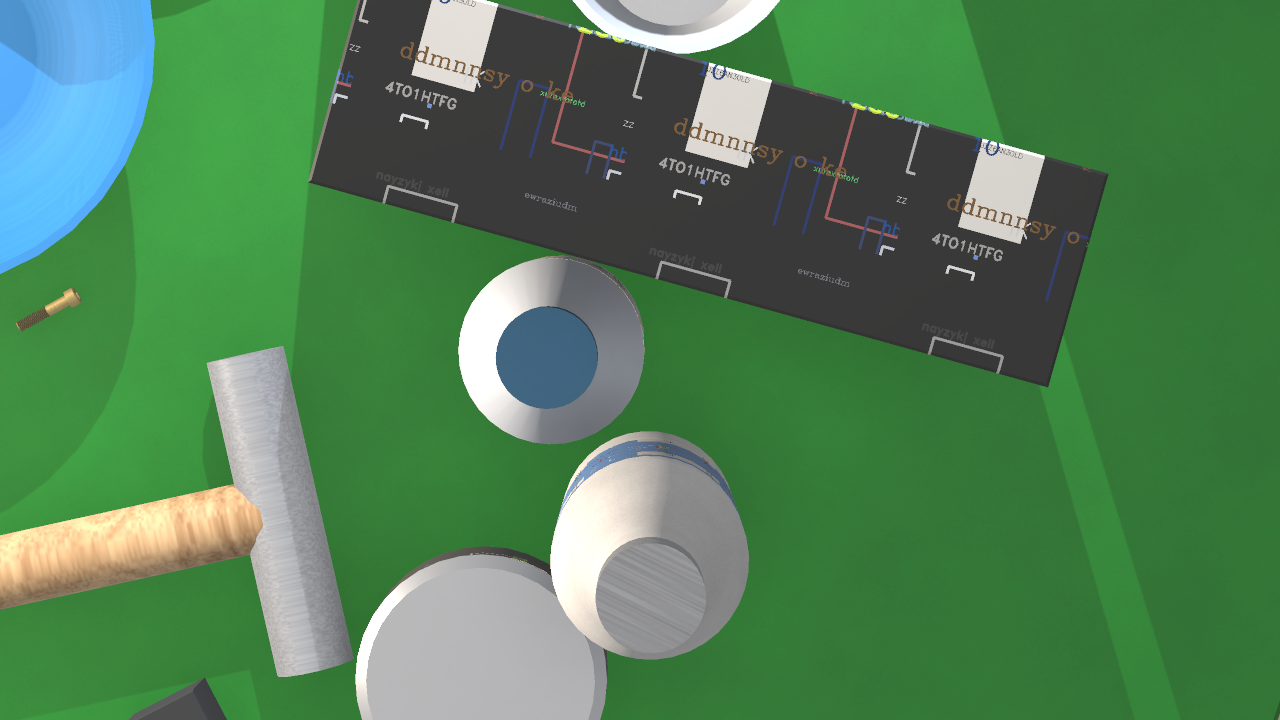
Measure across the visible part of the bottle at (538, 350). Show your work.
Real size ≈ 5.7 cm
Edges: (458, 350), (643, 350)
Size in the image = 643 - 458 = 185 px
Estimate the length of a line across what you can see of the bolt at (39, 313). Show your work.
Real size ≈ 2.4 cm
Edges: (17, 325), (78, 294)
Size in the image = sqrt((78 - 17)^2 + (325 - 294)^2) = 68 px
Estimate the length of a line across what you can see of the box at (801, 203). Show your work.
Real size ≈ 19.4 cm
Edges: (337, 75), (1077, 280)
Size in the image = sqrt((1077 - 337)^2 + (280 - 75)^2) = 768 px
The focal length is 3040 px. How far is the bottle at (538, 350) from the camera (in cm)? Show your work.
Depth = focal length * real size / size in the image = 3040 * 5.7 / 185 = 93.7 cm
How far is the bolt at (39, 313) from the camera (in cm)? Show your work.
Depth = focal length * real size / size in the image = 3040 * 2.4 / 68 = 107.3 cm
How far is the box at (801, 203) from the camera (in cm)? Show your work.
Depth = focal length * real size / size in the image = 3040 * 19.4 / 768 = 76.8 cm
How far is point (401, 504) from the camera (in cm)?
105.4
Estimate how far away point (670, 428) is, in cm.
105.3
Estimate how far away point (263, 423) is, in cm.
102.6
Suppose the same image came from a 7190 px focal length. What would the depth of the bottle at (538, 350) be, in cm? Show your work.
Depth = focal length * real size / size in the image = 7190 * 5.7 / 185 = 221.5 cm
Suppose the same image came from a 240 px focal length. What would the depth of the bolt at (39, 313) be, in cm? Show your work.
Depth = focal length * real size / size in the image = 240 * 2.4 / 68 = 8.5 cm
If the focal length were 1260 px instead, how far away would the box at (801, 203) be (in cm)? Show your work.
Depth = focal length * real size / size in the image = 1260 * 19.4 / 768 = 31.8 cm
